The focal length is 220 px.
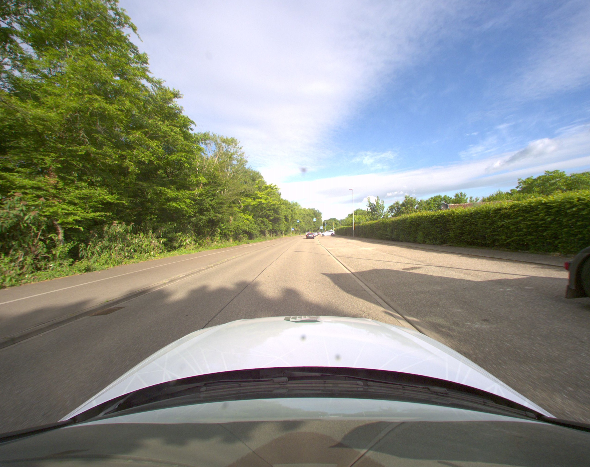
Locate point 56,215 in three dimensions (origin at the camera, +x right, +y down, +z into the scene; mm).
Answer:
(-9829, -651, 8936)

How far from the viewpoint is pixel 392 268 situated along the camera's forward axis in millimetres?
8313

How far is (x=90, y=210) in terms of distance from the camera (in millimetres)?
9980

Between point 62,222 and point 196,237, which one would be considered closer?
point 62,222

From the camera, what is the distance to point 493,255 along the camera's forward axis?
863cm

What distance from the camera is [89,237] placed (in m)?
10.9

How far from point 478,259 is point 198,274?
11.5 meters

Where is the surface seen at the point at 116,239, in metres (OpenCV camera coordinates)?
(-10.05, 0.42, 12.17)

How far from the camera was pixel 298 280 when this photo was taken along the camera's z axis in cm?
716

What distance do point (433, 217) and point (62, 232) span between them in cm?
2137

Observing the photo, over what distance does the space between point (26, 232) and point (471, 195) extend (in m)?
42.7

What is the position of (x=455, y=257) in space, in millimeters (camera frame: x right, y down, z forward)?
(6620, 1054, 9344)

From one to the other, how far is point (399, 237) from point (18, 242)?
23.3 meters

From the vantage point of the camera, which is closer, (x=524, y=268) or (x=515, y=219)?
(x=524, y=268)

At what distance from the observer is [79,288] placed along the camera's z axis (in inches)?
281

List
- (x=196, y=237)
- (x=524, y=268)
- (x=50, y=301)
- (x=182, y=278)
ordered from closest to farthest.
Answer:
(x=50, y=301), (x=524, y=268), (x=182, y=278), (x=196, y=237)

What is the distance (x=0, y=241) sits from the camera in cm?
785

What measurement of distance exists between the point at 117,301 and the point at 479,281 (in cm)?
957

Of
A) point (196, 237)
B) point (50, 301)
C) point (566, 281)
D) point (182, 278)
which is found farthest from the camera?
point (196, 237)

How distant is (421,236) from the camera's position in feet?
53.4

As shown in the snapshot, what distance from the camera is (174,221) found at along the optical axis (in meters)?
20.6

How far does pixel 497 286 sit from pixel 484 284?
255 mm

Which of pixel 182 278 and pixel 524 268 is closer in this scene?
pixel 524 268
